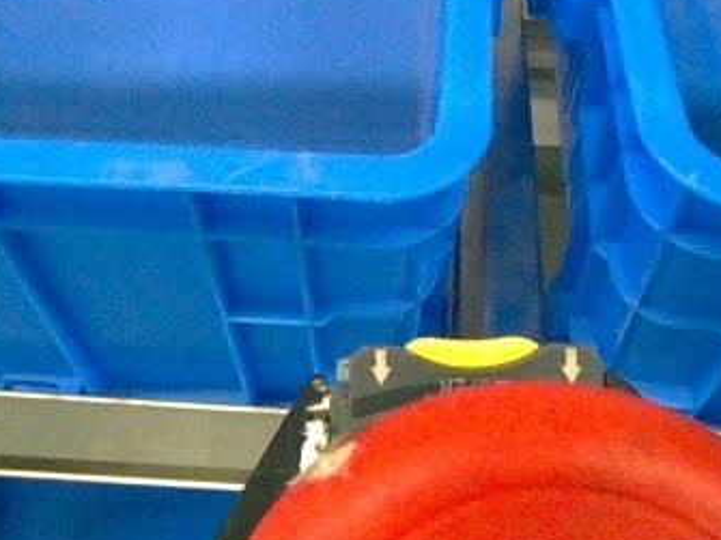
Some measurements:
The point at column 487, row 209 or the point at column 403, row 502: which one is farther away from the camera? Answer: point at column 487, row 209
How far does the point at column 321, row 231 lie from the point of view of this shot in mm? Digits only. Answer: 243
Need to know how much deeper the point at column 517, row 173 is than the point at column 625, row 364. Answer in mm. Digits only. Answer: 97
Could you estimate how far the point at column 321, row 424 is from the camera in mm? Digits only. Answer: 86
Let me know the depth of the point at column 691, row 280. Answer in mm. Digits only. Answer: 262
